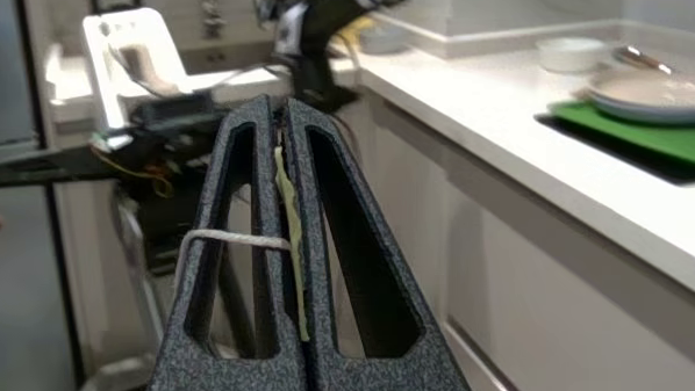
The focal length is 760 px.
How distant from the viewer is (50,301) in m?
1.623

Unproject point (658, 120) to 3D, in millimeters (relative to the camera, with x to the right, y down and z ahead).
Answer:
(414, -104, 1110)

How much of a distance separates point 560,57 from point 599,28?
0.318 m

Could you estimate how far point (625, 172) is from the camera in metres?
1.022

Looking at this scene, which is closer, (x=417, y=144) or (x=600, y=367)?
(x=600, y=367)

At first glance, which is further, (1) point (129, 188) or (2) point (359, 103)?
(2) point (359, 103)

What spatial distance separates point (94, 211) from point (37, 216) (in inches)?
5.70

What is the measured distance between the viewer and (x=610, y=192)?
0.974 meters

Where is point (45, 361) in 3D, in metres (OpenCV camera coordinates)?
(-0.695, 0.387, 1.672)

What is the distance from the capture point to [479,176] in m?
1.273

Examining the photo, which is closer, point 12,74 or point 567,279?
point 567,279

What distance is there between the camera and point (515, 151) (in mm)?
1124

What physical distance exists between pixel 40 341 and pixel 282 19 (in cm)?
91.1

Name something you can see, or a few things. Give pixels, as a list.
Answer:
- string (223,237)

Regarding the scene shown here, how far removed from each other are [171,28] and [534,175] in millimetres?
1335

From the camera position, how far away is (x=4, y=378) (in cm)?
165.2

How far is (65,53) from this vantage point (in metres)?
1.851

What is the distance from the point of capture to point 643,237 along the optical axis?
889mm
